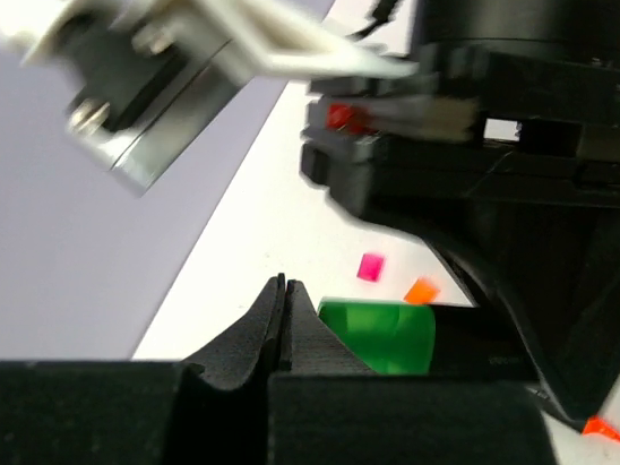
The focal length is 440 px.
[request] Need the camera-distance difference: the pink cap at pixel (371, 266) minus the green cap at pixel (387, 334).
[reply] 16.7 inches.
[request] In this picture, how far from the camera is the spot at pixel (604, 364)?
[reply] 5.2 inches.
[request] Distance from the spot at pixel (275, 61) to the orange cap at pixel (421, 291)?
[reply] 17.8 inches.
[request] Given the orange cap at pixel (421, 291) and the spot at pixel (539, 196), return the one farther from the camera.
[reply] The orange cap at pixel (421, 291).
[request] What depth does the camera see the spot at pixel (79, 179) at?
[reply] 22.0 inches.
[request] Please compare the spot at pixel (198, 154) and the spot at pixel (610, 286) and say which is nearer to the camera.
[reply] The spot at pixel (610, 286).
